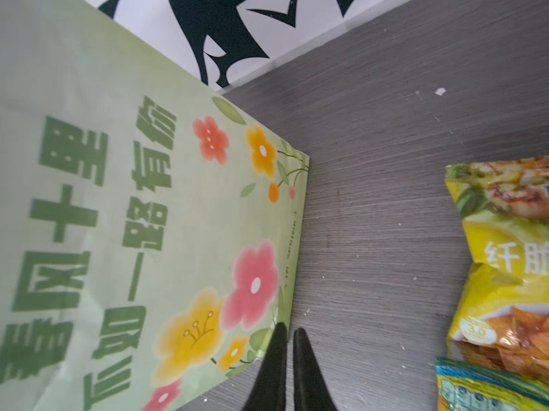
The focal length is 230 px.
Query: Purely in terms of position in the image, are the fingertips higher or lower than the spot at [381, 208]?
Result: In the image, the fingertips appear lower than the spot at [381, 208].
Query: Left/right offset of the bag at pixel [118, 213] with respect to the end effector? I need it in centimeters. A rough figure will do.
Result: Estimate: 8 cm to the left.
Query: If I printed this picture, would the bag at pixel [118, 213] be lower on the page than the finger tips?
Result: No.
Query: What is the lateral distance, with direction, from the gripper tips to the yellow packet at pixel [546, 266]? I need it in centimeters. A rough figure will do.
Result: 14 cm to the right.
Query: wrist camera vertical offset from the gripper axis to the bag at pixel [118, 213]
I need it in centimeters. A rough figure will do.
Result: Roughly 4 cm up.
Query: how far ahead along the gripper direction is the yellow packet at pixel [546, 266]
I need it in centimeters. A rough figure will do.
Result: 3 cm from the fingertips.
